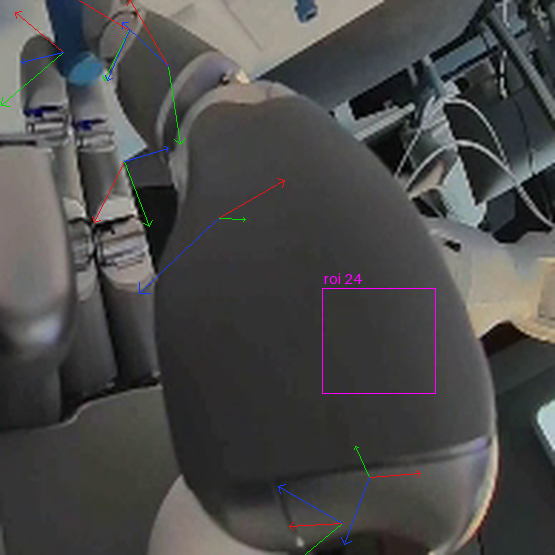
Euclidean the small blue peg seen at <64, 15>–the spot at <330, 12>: 23.5 cm
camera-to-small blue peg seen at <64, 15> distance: 9.6 cm
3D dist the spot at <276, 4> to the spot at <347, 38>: 18.3 cm
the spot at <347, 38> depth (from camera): 37.6 cm
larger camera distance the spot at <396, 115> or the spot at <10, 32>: the spot at <396, 115>
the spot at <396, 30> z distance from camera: 42.7 cm
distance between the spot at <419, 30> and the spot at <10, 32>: 51.9 cm
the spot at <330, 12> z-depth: 27.5 cm
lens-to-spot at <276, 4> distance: 22.1 cm
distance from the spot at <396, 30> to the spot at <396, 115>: 123.7 cm
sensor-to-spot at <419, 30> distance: 48.4 cm
